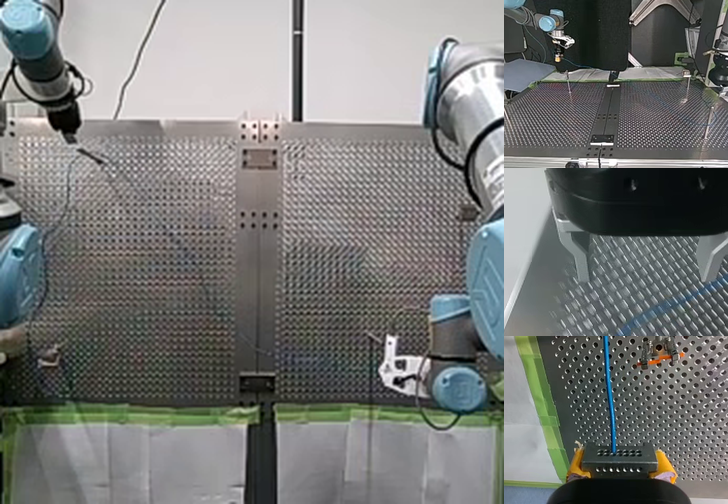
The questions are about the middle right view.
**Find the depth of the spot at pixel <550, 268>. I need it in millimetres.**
411 millimetres.

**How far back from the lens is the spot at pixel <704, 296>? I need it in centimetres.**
45.6 centimetres.

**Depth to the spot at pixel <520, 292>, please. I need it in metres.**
0.383 metres.

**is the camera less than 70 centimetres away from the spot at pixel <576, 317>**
Yes.

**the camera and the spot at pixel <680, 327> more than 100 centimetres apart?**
No.

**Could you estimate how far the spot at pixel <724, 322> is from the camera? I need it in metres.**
0.440 metres.

